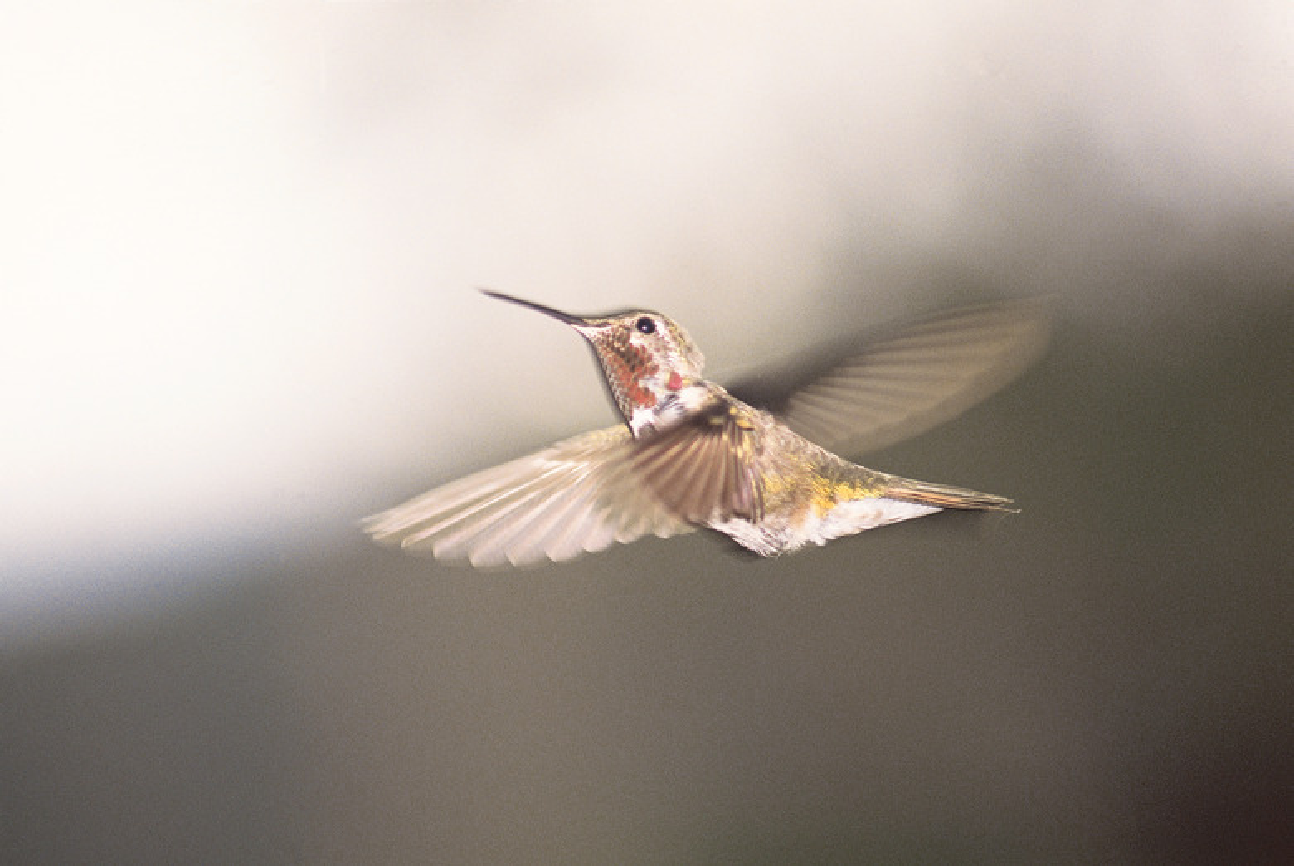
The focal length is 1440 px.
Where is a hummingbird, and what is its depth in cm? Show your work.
Pixel: (727, 445)
Endpoints: (369, 530), (1041, 345)
Apparent span = √((1041 − 369)² + (530 − 345)²) = 697 px
Physical span ≈ 11.6 cm
Depth = focal length × physical span / apparent span = 1440 × 11.6 / 697 = 24.0 cm
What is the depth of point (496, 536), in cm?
23.1
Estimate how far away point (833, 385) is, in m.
0.262
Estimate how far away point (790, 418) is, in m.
0.268
